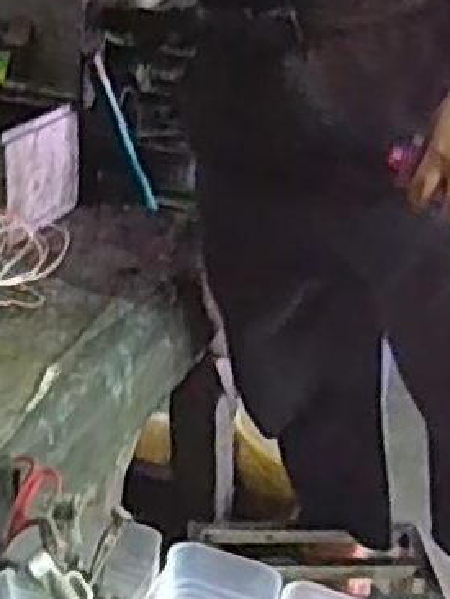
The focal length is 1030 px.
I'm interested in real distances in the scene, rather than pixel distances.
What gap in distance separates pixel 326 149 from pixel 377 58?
102 millimetres

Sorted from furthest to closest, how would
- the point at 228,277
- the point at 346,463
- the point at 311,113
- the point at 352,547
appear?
the point at 352,547, the point at 346,463, the point at 228,277, the point at 311,113

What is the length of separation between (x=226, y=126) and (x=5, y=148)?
31.4cm

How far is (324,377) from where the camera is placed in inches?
47.60

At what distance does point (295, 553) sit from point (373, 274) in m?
0.509

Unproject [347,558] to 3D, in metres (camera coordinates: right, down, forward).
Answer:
(0.163, 0.347, 1.412)

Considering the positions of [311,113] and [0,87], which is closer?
[311,113]

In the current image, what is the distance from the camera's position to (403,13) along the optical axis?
91.2cm

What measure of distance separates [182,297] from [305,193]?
23.4 centimetres

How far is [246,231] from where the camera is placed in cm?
108.7

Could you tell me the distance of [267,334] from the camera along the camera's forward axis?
45.69 inches

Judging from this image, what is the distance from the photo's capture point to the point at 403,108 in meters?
0.948

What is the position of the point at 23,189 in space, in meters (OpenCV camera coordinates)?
(-0.250, -0.137, 1.264)

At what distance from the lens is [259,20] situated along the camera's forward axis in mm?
954

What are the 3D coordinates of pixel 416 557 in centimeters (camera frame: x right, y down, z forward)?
(24.1, 32.6, 134.0)

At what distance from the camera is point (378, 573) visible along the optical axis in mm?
1485

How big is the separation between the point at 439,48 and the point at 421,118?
64mm

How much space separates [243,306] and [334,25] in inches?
13.66

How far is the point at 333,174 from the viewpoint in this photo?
1.001 meters

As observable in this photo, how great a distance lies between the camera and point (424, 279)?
3.384 feet

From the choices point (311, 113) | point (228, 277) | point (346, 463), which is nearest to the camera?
point (311, 113)

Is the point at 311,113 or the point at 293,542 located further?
the point at 293,542

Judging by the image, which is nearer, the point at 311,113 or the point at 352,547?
the point at 311,113
